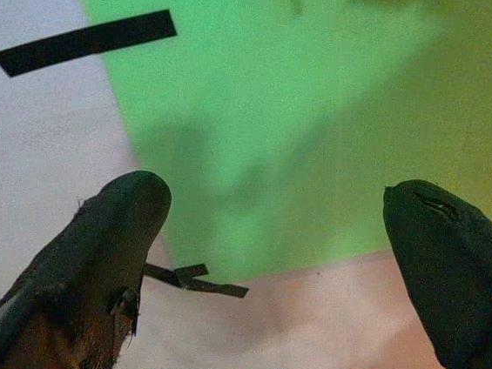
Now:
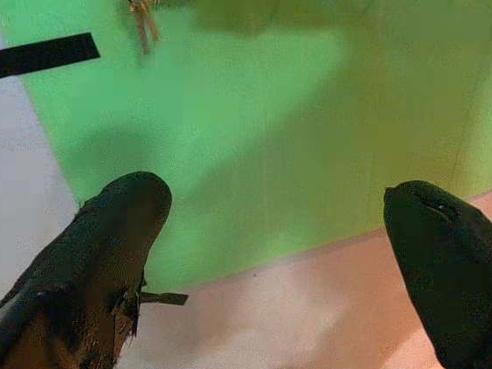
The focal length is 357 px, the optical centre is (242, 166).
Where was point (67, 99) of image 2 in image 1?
[143, 79]
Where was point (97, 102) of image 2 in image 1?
[172, 82]
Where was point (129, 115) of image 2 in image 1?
[203, 97]
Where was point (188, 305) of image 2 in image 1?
[249, 298]
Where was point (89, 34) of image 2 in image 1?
[167, 11]
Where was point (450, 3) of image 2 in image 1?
out of view
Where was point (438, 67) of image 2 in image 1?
out of view
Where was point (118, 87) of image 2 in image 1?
[194, 67]
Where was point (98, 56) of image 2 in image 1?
[175, 34]
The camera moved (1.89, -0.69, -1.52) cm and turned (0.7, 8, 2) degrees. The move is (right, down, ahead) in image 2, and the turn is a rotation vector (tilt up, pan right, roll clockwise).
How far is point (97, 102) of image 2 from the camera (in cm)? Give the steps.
Match in image 1: (172, 82)
Lens distortion: small
Without the rotation = (172, 82) rotated by (-0.7, -8, -2) degrees = (116, 87)
Shift in x = 116 − 97 = 19 px
Pixels from centre = 116 − 242 = -126 px
Depth = (focal length × move right − pixels from centre × move ahead) ÷ shift = (357 × 1.89 − (-126) × (-1.52)) ÷ 19 = (674.73 − 191.52) ÷ 19 = 483.21 ÷ 19 = 25.4 cm
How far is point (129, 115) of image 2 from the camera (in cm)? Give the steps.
Match in image 1: (203, 97)
Lens distortion: small
Without the rotation = (203, 97) rotated by (-0.7, -8, -2) degrees = (149, 102)
Shift in x = 149 − 129 = 20 px
Pixels from centre = 149 − 242 = -93 px
Depth = (focal length × move right − pixels from centre × move ahead) ÷ shift = (357 × 1.89 − (-93) × (-1.52)) ÷ 20 = (674.73 − 141.36) ÷ 20 = 533.37 ÷ 20 = 26.7 cm
